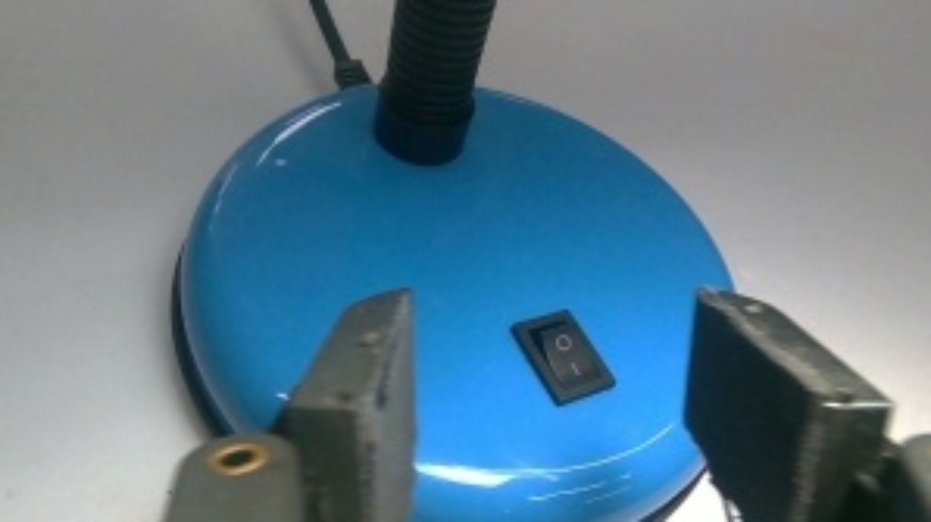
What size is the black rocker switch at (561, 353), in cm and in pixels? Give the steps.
Actual size ≈ 1.8 cm
Edge pixels: (541, 320), (585, 392)
Apparent size = √((585 - 541)² + (392 - 320)²) = 84 px
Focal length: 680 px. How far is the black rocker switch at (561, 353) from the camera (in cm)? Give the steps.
Depth = focal length × actual size / apparent size = 680 × 1.8 / 84 = 14.6 cm
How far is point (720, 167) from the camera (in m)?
0.242
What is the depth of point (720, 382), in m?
0.095
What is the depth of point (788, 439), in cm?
7.8
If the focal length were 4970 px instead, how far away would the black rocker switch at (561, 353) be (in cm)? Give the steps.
Depth = focal length × actual size / apparent size = 4970 × 1.8 / 84 = 106.5 cm
